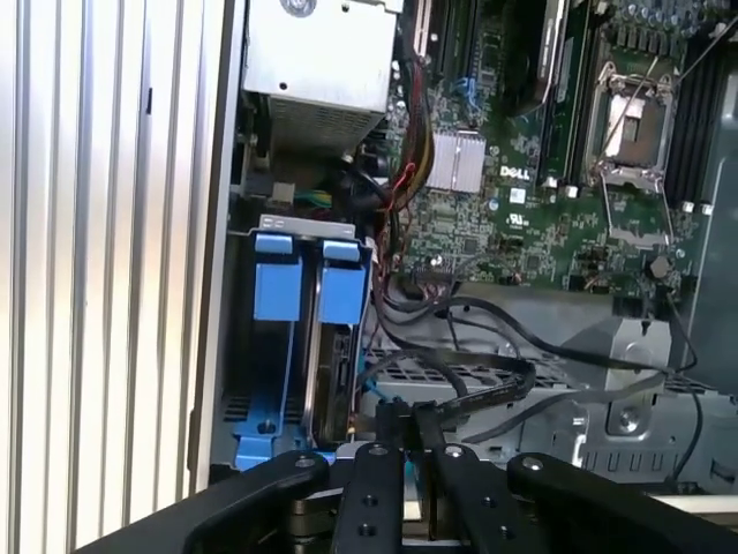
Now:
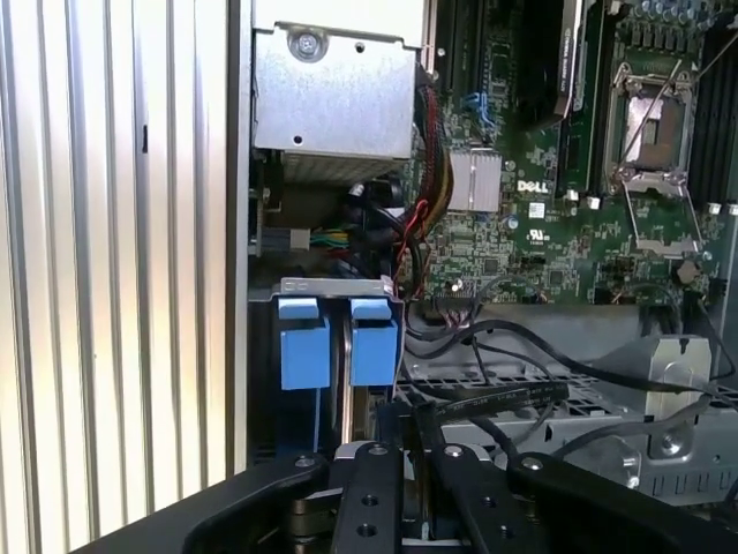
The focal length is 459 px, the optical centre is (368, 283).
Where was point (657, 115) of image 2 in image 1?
[638, 114]
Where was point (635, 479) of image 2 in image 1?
[582, 438]
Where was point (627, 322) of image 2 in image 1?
[600, 312]
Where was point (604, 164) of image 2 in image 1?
[585, 157]
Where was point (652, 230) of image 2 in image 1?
[628, 223]
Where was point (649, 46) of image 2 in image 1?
[634, 48]
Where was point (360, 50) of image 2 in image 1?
[345, 9]
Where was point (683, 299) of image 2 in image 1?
[655, 293]
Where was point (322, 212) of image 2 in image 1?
[312, 180]
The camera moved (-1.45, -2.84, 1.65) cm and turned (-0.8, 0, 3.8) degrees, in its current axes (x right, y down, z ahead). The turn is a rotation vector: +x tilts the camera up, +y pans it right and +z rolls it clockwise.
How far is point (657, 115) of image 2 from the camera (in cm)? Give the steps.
In image 1: (638, 114)
Lens distortion: small
With the camera's turn undone = (638, 114) rotated by (0.8, 0, -3.8) degrees = (627, 89)
Disparity in x = 627 - 657 = -30 px
Pixels from centre = 627 - 368 = 259 px
Depth = (focal length · move right - pixels from centre · move ahead) / disparity = (459 · (-1.45) - 259 · 1.65) / (-30) = (-665.55 - 427.35) / (-30) = -1092.9 / (-30) = 36.4 cm
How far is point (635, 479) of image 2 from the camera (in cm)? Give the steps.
In image 1: (582, 438)
Lens distortion: small
With the camera's turn undone = (582, 438) rotated by (0.8, 0, -3.8) degrees = (591, 416)
Disparity in y = 416 - 479 = -63 px
Pixels from centre = 416 - 283 = 133 px
Depth = (focal length · move down - pixels from centre · move ahead) / disparity = (459 · (-2.84) - 133 · 1.65) / (-63) = (-1303.56 - 219.45) / (-63) = -1523.01 / (-63) = 24.2 cm
